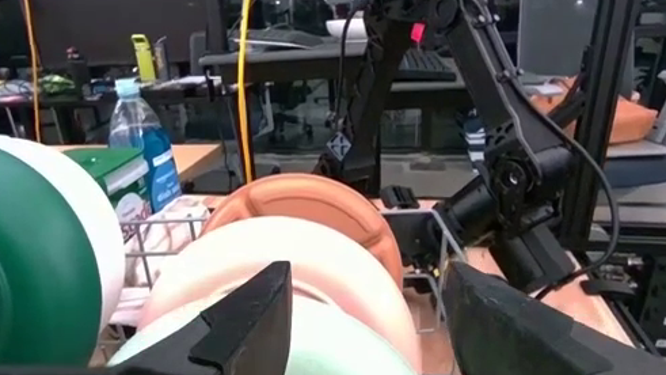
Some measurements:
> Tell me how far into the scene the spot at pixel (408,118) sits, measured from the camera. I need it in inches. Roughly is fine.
about 139 inches
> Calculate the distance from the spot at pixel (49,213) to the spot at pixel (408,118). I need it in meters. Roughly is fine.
about 3.37 meters
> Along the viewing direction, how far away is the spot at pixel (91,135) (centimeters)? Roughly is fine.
about 248 centimeters
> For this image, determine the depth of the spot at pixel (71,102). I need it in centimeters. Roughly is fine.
about 216 centimeters
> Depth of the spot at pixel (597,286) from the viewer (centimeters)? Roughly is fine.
about 58 centimeters
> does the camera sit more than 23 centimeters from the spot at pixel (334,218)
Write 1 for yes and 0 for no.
1
